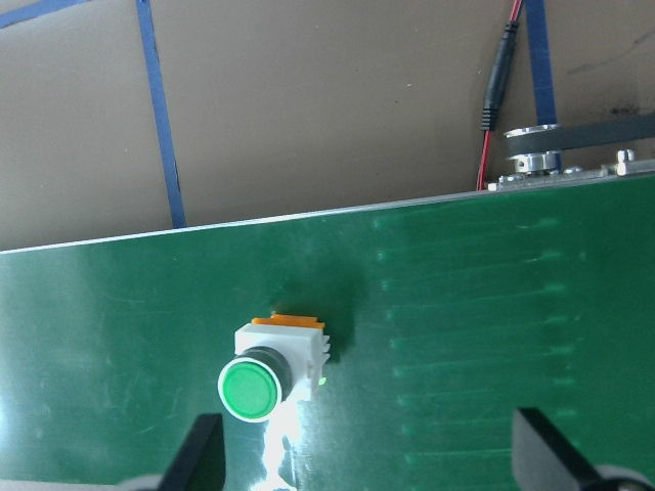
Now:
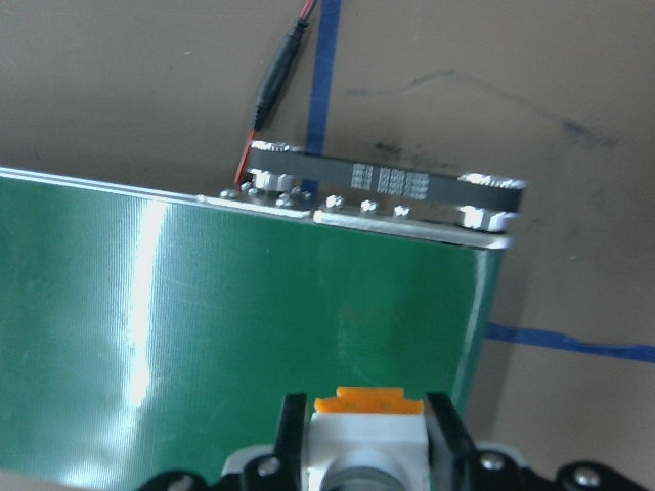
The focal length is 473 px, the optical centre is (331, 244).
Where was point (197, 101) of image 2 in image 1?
[425, 124]
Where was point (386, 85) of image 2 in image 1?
[607, 54]
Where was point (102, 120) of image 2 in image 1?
[343, 165]
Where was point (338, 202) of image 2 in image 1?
[629, 154]
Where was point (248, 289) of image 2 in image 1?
[558, 261]
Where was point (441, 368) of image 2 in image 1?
out of view
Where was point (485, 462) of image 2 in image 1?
on the gripper
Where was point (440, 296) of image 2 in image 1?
out of view
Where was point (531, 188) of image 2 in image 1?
out of view
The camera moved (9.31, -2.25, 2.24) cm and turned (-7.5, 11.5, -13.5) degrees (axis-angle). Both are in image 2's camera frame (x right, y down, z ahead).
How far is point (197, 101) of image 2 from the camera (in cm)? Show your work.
Same point in image 1: (425, 124)
Lens distortion: small
With the camera's turn undone = (425, 124) rotated by (7.5, -11.5, 13.5) degrees = (364, 75)
Parallax in x = 364 - 197 = 167 px
Pixels from centre = 364 - 331 = 33 px
Depth = (focal length * move right - pixels from centre * move ahead) / parallax = (473 * 9.31 - 33 * 2.24) / 167 = (4403.63 - 73.92) / 167 = 4329.71 / 167 = 25.9 cm
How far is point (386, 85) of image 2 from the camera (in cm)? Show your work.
Same point in image 1: (607, 54)
Lens distortion: small
With the camera's turn undone = (607, 54) rotated by (7.5, -11.5, 13.5) degrees = (543, 59)
Parallax in x = 543 - 386 = 157 px
Pixels from centre = 543 - 331 = 212 px
Depth = (focal length * move right - pixels from centre * move ahead) / parallax = (473 * 9.31 - 212 * 2.24) / 157 = (4403.63 - 474.88) / 157 = 3928.75 / 157 = 25.0 cm
